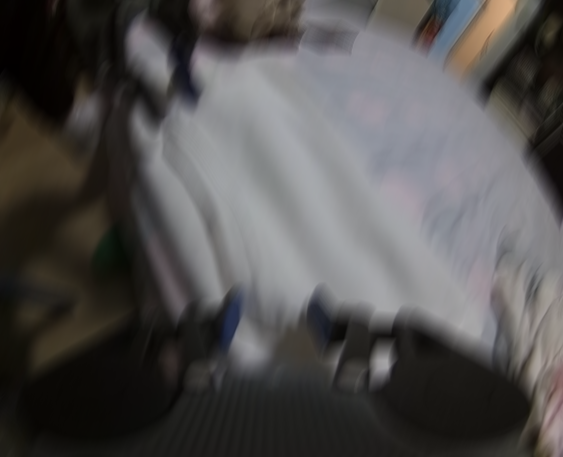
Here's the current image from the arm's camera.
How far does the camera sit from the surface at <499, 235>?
Roughly 0.37 m

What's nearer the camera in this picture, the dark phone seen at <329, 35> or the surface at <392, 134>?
The surface at <392, 134>

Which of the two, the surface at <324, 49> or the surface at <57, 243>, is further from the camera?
The surface at <57, 243>

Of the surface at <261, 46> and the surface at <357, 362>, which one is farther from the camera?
The surface at <261, 46>

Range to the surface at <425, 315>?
Roughly 0.18 m

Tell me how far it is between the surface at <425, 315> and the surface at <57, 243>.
Roughly 0.94 m

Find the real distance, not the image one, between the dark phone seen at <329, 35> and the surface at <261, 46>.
Roughly 0.27 m

